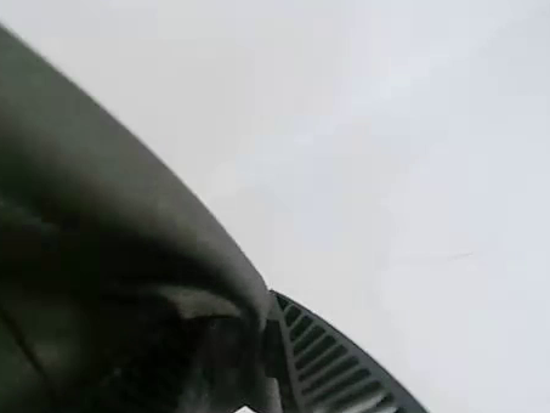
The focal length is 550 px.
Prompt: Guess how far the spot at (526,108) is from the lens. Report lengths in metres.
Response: Its depth is about 0.505 m.

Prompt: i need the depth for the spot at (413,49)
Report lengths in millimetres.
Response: It's roughly 489 mm from the lens.

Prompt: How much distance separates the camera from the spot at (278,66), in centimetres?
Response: I'd estimate 42.9 cm.

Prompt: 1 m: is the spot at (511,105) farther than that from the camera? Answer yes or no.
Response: no

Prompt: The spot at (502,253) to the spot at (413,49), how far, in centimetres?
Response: approx 19.2 cm

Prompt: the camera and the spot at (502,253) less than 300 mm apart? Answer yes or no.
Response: no

